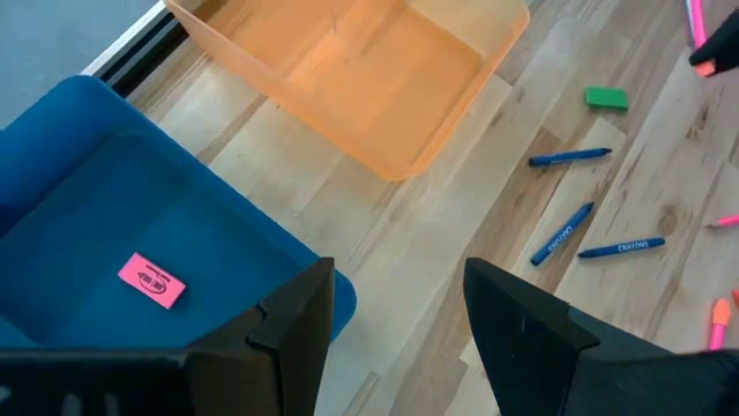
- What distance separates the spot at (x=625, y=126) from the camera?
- 38.0 cm
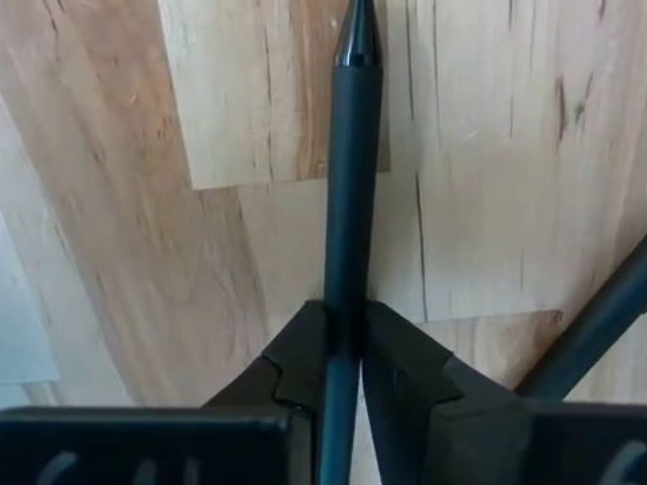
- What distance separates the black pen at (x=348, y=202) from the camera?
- 9.3 cm
